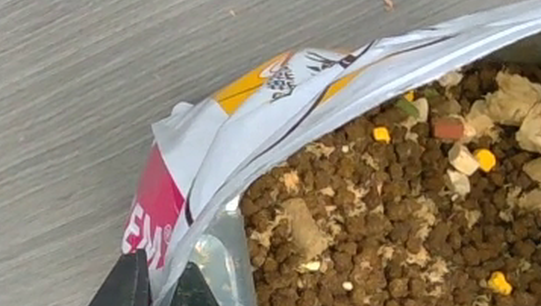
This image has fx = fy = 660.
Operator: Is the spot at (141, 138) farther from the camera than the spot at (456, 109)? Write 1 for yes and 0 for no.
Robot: 1
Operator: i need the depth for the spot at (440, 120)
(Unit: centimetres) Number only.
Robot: 27.3
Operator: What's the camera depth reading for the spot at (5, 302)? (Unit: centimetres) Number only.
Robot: 38.2
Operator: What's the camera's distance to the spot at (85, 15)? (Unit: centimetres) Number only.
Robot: 39.8
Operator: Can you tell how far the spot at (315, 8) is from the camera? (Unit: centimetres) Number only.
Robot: 40.8
